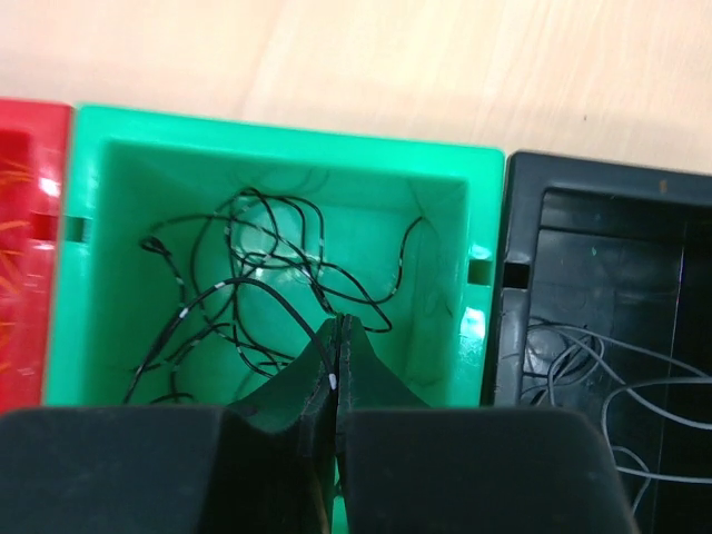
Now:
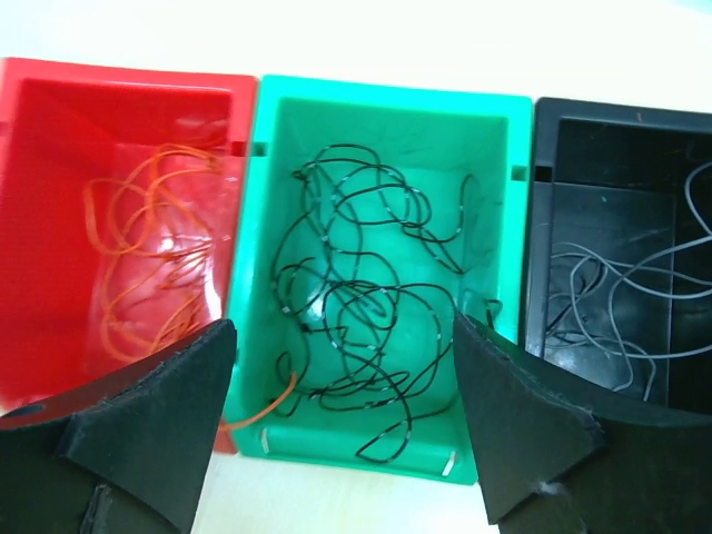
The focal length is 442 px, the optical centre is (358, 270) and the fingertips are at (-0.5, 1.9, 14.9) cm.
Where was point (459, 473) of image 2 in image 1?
out of view
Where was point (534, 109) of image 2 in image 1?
[508, 166]
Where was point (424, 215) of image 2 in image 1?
[352, 270]
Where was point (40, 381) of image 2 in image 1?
out of view
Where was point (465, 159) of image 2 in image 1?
[415, 202]
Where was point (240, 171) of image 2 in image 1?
[48, 265]
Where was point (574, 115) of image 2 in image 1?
[567, 180]
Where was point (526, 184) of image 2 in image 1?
[490, 289]
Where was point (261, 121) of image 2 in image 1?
[79, 181]
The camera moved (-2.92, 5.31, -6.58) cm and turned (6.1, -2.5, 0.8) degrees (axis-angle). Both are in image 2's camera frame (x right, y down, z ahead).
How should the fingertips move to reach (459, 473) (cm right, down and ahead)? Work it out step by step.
In image 1: out of view, so can't triangulate
Depth ≈ 20.7 cm
Right of the camera = (x - centre x) * depth / focal length = (459 - 358) * 20.7 / 442 = 4.7 cm
Down from the camera = (y - centre y) * depth / focal length = (473 - 270) * 20.7 / 442 = 9.5 cm
From the fingertips = (right, down, depth) - fingertips = (4.7, 9.5, 20.7) - (-0.5, 1.9, 14.9) = (5.2, 7.6, 5.8) cm
Between the fingers? no
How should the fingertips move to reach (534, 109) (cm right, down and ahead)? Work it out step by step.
In image 1: (508, 166)
Lens distortion: small
With the camera's turn undone = (508, 166) rotated by (-6.1, 2.5, -0.8) degrees = (526, 211)
Parallax in y = 211 - 109 = 102 px
Pixels from centre = 211 - 270 = -59 px
Depth = (focal length * move down - pixels from centre * move ahead) / parallax = (442 * 5.31 - (-59) * (-6.58)) / 102 = (2347.02 - 388.22) / 102 = 1958.8 / 102 = 19.2 cm
Right of the camera ≈ 7.8 cm
Down from the camera ≈ -7.1 cm
From the fingertips = (right, down, depth) - fingertips = (7.8, -7.1, 19.2) - (-0.5, 1.9, 14.9) = (8.3, -9.0, 4.3) cm
Between the fingers? no
